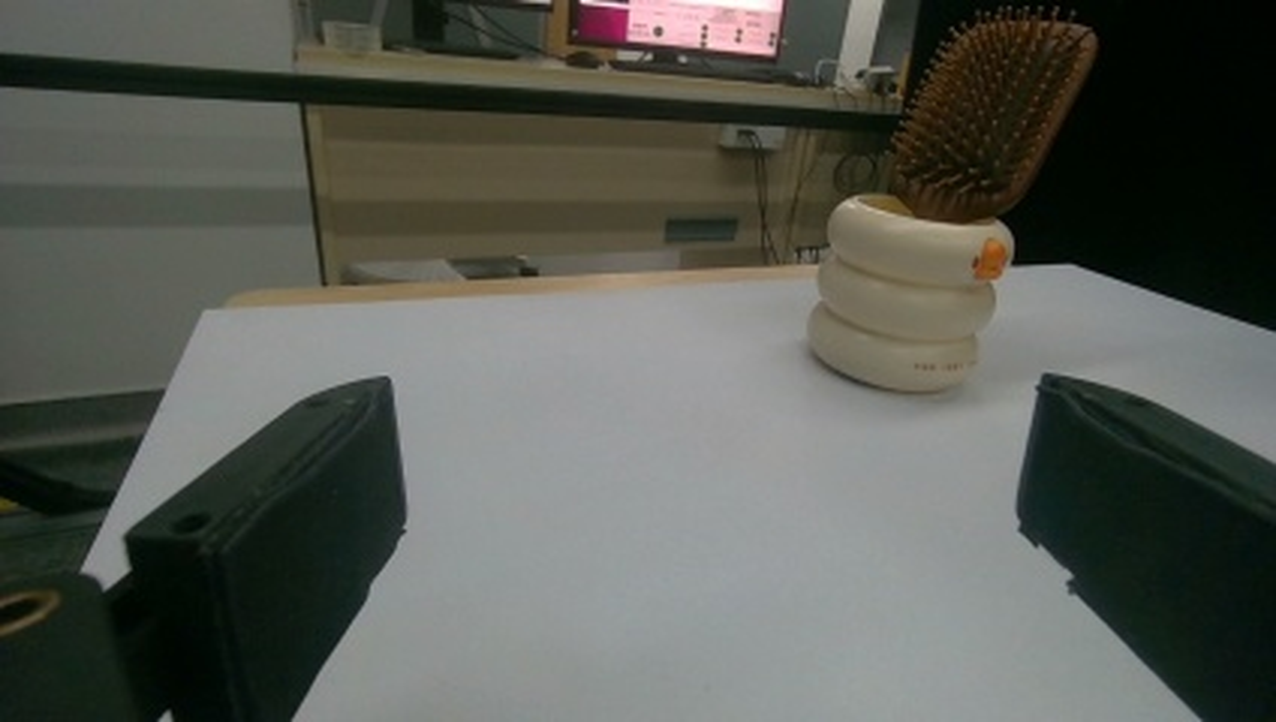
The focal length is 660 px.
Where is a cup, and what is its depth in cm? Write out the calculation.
Pixel: (910, 296)
Edges: (821, 276), (991, 316)
Span in the image = √((991 − 821)² + (316 − 276)²) = 175 px
Real span ≈ 9.6 cm
Distance from the camera = focal length × real span / span in the image = 660 × 9.6 / 175 = 36.2 cm
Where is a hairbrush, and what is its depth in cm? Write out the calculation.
Pixel: (991, 115)
Edges: (921, 79), (1050, 146)
Span in the image = √((1050 − 921)² + (146 − 79)²) = 145 px
Real span ≈ 8.7 cm
Distance from the camera = focal length × real span / span in the image = 660 × 8.7 / 145 = 39.6 cm
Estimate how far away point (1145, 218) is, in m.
0.956
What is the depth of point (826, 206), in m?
1.819
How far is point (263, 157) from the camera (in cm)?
123.0
